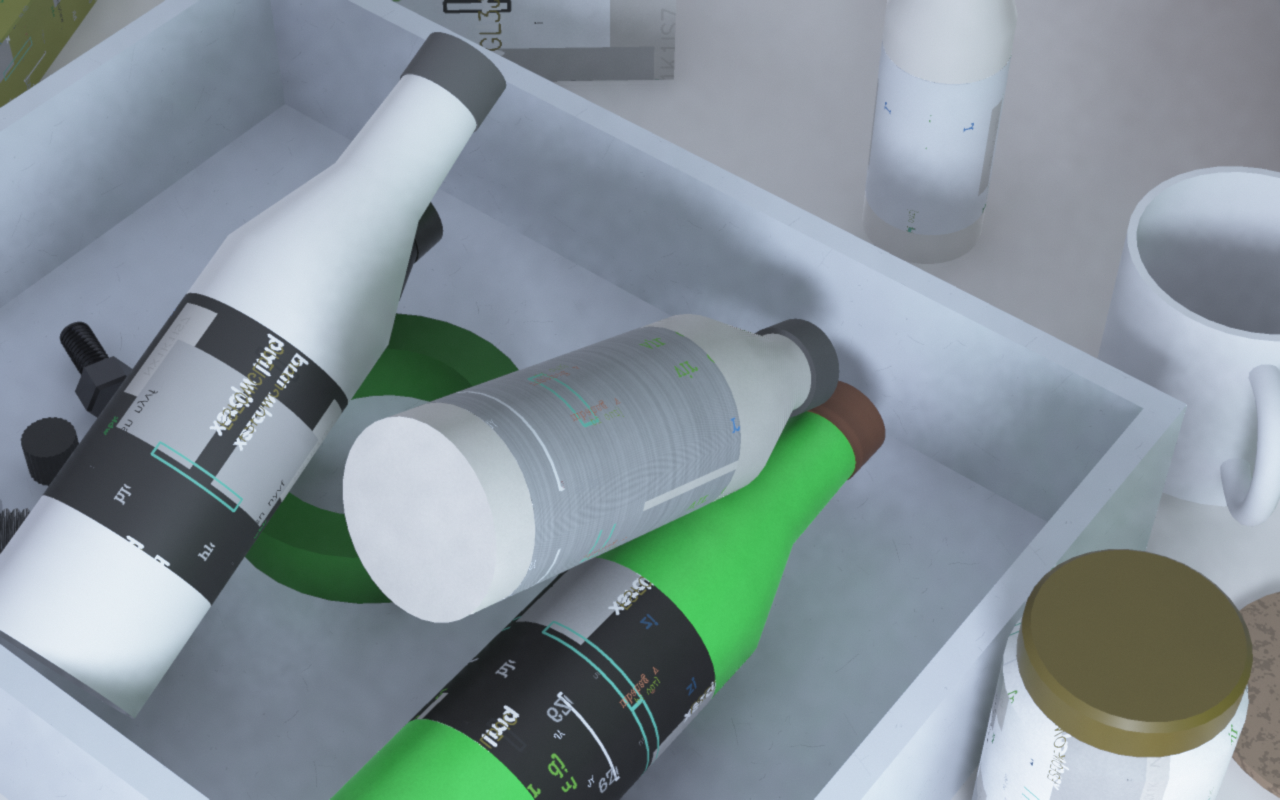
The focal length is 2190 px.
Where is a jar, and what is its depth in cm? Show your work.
Position in the image: (1118, 685)
Opposite edges: (1002, 663), (1245, 716)
Apparent span = √((1245 - 1002)² + (716 - 663)²) = 249 px
Physical span ≈ 6.4 cm
Distance from the camera = focal length × physical span / apparent span = 2190 × 6.4 / 249 = 56.3 cm
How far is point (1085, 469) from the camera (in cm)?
71.7
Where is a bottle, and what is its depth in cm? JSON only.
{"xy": [625, 640], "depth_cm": 63.8}
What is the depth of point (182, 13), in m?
0.82
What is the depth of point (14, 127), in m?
0.77
